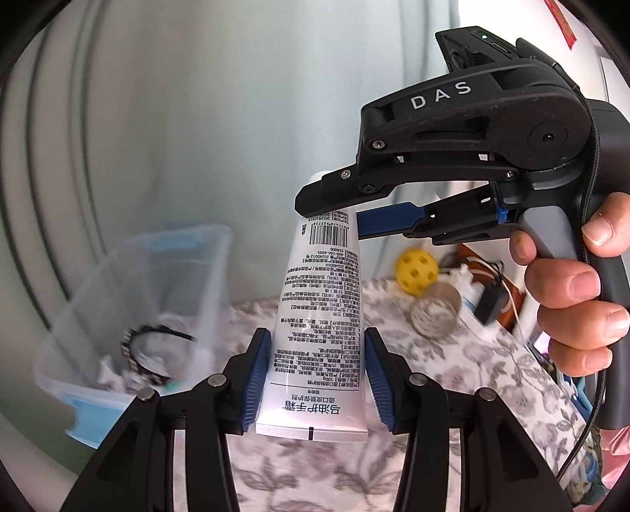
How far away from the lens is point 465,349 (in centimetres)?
32.8

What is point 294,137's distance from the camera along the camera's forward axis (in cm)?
30.3

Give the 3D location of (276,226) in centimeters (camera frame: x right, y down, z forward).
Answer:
(-5.8, -4.5, 37.2)

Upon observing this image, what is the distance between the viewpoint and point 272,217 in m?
0.361

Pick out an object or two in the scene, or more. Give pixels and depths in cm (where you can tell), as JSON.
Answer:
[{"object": "round tin", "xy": [435, 311], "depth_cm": 33.9}, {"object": "black beaded band", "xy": [156, 347]}, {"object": "yellow holed ball", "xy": [417, 272], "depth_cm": 42.6}, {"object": "white hand-cream tube", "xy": [319, 315], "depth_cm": 10.6}, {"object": "clear plastic bin", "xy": [204, 276]}]

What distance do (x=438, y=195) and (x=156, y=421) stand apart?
48.8 cm

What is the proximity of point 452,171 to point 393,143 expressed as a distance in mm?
27

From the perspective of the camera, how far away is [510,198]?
0.263 feet

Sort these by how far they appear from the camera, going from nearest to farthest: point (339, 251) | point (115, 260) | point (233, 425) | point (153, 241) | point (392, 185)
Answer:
1. point (233, 425)
2. point (392, 185)
3. point (339, 251)
4. point (115, 260)
5. point (153, 241)

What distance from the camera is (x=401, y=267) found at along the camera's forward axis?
45.3cm

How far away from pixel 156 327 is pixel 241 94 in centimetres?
35.5

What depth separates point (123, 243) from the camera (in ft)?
1.000

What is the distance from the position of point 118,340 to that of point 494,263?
2.145 ft

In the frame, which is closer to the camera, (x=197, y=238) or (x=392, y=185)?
(x=392, y=185)

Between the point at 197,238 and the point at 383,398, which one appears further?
the point at 197,238

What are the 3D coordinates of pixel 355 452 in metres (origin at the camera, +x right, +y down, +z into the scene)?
(0.046, 0.218, 0.205)

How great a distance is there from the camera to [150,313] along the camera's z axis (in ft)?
1.217

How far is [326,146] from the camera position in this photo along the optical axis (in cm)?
31.9
